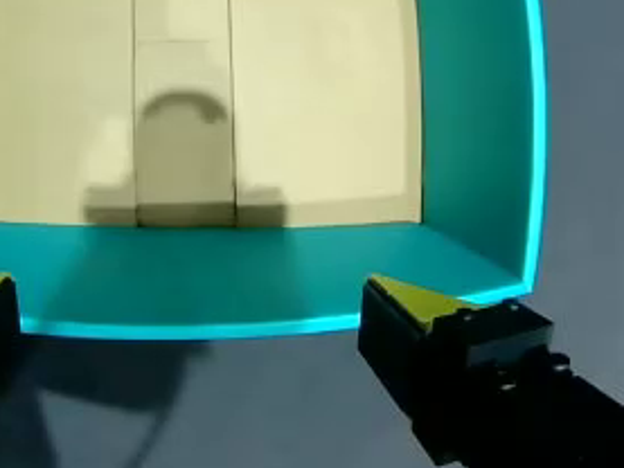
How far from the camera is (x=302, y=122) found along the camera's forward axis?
0.33 meters

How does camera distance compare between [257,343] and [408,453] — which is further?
[408,453]

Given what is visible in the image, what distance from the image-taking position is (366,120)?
13.44 inches

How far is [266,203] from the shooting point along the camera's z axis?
1.108ft

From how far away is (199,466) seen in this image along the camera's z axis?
0.40 metres

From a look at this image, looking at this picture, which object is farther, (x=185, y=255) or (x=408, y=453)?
(x=408, y=453)

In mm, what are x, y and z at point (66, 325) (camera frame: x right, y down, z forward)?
(-105, 46, 192)

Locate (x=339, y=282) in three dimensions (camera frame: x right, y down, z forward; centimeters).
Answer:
(1.5, 2.6, 25.8)

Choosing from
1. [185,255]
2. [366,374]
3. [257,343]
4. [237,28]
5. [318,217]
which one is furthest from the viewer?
[366,374]

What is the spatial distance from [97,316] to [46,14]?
21.7 cm

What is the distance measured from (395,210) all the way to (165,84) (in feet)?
0.64

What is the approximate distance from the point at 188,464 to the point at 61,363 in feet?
0.49

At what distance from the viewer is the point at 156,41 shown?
0.953ft

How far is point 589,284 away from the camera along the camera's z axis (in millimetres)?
458

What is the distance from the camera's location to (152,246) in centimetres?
29.0

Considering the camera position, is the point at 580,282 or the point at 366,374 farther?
the point at 580,282

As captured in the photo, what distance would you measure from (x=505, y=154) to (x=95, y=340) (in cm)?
31.7

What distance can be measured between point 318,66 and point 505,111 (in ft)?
0.46

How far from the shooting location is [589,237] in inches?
17.33

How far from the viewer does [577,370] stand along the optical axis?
493mm

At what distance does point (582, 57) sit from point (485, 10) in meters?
0.21

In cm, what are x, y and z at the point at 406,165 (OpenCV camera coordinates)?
(7.3, -4.9, 35.8)

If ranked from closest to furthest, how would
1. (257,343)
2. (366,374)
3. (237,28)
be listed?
(237,28), (257,343), (366,374)
